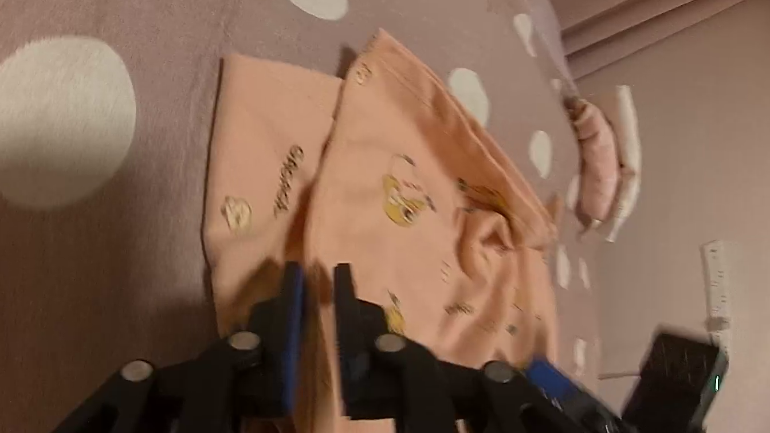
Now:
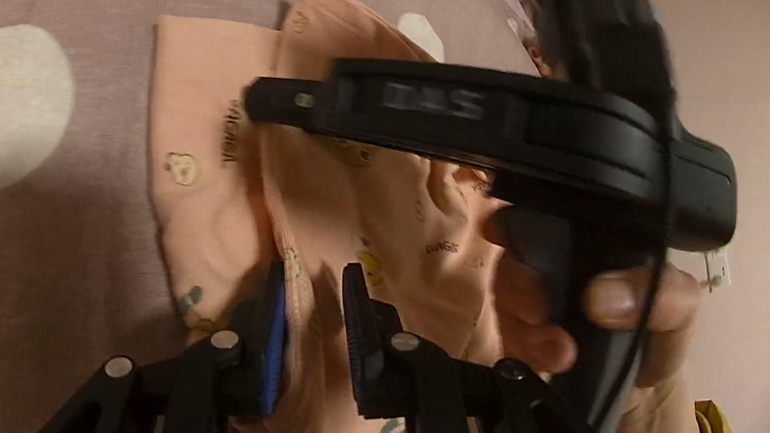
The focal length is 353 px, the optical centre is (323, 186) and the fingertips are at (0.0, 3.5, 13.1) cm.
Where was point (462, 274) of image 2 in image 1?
[474, 336]
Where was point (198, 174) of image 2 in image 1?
[250, 221]
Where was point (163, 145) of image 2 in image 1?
[220, 188]
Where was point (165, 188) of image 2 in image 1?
[218, 230]
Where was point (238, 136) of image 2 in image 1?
[292, 187]
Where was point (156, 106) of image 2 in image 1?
[217, 148]
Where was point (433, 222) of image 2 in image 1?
[456, 284]
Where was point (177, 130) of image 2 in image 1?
[235, 175]
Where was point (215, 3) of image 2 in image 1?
[281, 42]
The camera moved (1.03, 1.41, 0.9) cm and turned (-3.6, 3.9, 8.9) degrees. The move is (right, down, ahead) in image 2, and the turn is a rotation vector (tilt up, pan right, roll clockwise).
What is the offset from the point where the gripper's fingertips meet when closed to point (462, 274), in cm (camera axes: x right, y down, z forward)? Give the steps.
Same point in image 1: (474, 336)
Lens distortion: too large to triangulate
Depth by eye ≈ 18.1 cm
Right of the camera ≈ 7.8 cm
Down from the camera ≈ 4.9 cm
From the fingertips = (right, down, depth) − fingertips = (7.8, 4.9, 18.1) − (0.0, 3.5, 13.1) = (7.8, 1.4, 5.0) cm
Between the fingers? no
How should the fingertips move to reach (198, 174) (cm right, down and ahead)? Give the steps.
Same point in image 1: (250, 221)
Lens distortion: small
Without the rotation = (250, 221) rotated by (3.6, -3.9, -8.9) degrees = (230, 212)
Shift in y = 212 − 174 = 38 px
Pixels from centre = 212 − 186 = 26 px
Depth = (focal length × move down − pixels from centre × move ahead) ÷ shift = (353 × 1.41 − 26 × 0.9) ÷ 38 = (497.73 − 23.4) ÷ 38 = 474.33 ÷ 38 = 12.5 cm
Right of the camera ≈ -4.6 cm
Down from the camera ≈ -0.4 cm
From the fingertips = (right, down, depth) − fingertips = (-4.6, -0.4, 12.5) − (0.0, 3.5, 13.1) = (-4.6, -3.9, -0.6) cm
Between the fingers? no
